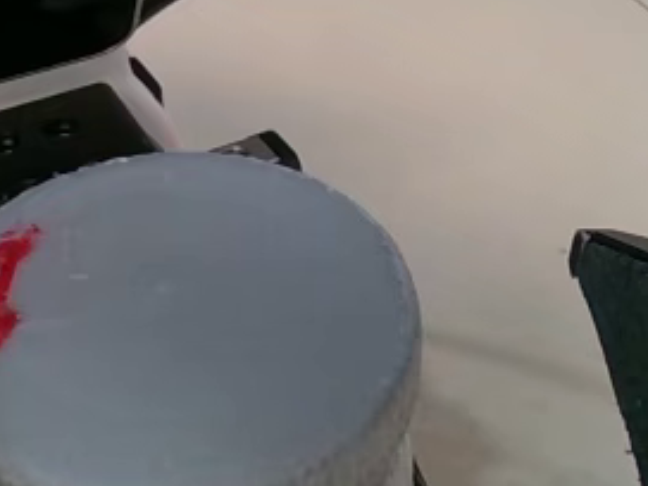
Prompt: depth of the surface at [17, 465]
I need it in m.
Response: 0.079 meters or so.

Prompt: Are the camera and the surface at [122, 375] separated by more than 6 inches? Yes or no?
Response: No

